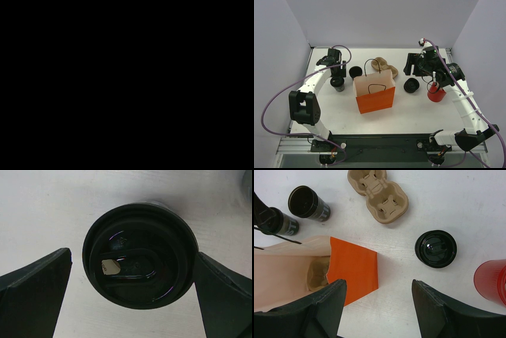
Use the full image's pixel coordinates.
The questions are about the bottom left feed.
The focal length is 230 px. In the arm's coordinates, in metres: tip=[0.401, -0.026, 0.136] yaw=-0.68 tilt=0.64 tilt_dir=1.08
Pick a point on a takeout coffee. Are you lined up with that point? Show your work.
Takeout coffee: at (139, 263)
Going straight down, the gripper lands at: (134, 249)
Offset right in the picture ≈ 0.003 m
Offset up in the picture ≈ -0.010 m
Picture right, in the arm's axes = (cos(yaw), sin(yaw)) = (cos(-0.68), sin(-0.68)) = (0.778, -0.629)
Picture up, in the arm's axes = (-sin(yaw), cos(yaw)) = (0.629, 0.778)
Move = offset right × picture right + offset up × picture up = 0.003 × (0.778, -0.629) + (-0.010) × (0.629, 0.778) = (-0.004, -0.010) m
New position = tip + move = (0.401, -0.026) + (-0.004, -0.010) = (0.397, -0.036) m
Distance to move = √((-0.004)² + (-0.010)²) = 0.011 m
Lined up (within 0.02 m)? 0.011 < 0.02, so yes
